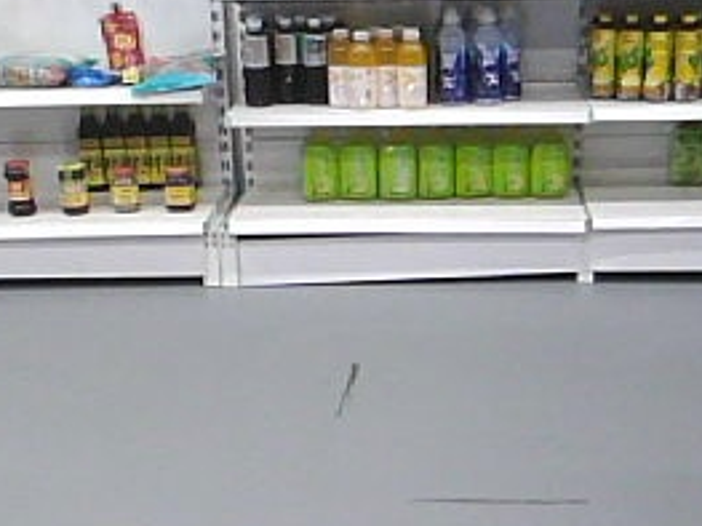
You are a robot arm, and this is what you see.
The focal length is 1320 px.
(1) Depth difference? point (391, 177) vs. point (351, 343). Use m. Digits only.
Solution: 0.52
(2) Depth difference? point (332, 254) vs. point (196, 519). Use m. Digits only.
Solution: 1.15
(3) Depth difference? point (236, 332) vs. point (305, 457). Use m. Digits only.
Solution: 0.65
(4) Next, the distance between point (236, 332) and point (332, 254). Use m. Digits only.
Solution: 0.40
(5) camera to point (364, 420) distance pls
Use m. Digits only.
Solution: 2.52
